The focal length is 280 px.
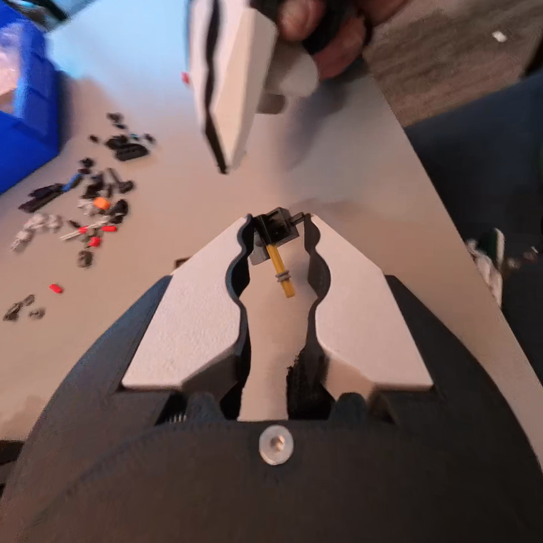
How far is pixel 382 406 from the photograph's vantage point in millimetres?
63

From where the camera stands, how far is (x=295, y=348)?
174 millimetres

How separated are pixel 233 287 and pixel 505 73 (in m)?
1.300

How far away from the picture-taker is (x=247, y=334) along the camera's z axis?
0.080 meters

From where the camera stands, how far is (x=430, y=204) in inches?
6.44

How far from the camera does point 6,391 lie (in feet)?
0.847

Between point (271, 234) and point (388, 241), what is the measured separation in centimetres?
7.2

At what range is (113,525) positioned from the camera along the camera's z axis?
45 millimetres

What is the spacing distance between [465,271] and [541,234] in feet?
0.322

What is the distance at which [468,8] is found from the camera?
3.179 ft

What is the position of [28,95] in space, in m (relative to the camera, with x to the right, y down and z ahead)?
(-0.265, -0.194, 0.302)

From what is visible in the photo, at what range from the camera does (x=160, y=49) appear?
318mm

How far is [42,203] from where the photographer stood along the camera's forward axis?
1.024ft

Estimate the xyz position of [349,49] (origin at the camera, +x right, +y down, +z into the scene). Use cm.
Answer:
(4.9, -14.0, 16.5)

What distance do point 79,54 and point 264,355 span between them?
1.650 feet

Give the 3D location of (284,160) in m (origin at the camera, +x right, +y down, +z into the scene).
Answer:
(0.011, -0.087, 0.211)

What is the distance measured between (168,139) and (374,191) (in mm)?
205

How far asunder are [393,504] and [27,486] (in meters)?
0.059
